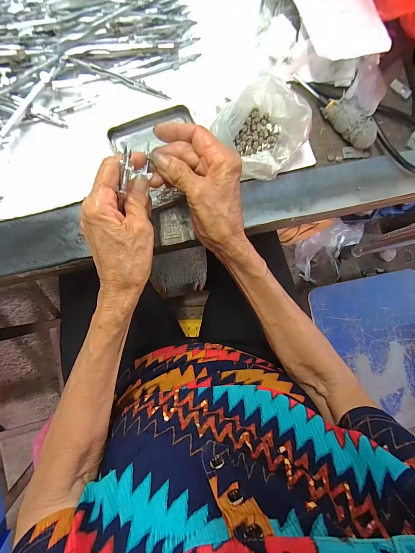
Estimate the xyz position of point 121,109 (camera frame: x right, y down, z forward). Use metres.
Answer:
(-0.096, -0.186, 0.323)

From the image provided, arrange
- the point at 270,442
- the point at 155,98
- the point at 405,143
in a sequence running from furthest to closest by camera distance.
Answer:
1. the point at 405,143
2. the point at 155,98
3. the point at 270,442

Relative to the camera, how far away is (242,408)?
0.905 ft

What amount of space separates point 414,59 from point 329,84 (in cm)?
11.9

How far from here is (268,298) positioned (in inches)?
11.19

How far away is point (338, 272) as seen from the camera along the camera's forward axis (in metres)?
1.004

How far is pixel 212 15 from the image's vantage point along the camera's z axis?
0.347 meters

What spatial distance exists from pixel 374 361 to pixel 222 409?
0.842 m

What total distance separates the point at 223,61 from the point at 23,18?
20.5 cm

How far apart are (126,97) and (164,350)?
31.0 centimetres

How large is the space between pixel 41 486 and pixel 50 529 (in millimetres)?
40

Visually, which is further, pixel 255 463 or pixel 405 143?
pixel 405 143

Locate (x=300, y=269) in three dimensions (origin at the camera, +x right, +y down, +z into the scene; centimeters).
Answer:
(33.8, -2.5, 103.1)

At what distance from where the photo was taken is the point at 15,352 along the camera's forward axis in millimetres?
883

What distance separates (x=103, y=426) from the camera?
26.2cm

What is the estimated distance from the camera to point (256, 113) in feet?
1.071

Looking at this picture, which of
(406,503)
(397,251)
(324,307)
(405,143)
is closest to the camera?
(406,503)

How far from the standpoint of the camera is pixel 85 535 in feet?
0.649

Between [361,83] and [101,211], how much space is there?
0.336m

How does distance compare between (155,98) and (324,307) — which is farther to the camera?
(324,307)

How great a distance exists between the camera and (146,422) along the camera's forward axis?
266mm

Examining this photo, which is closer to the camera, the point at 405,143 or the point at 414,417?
the point at 405,143

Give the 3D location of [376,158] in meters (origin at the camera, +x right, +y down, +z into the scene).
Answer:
(0.212, -0.147, 0.362)
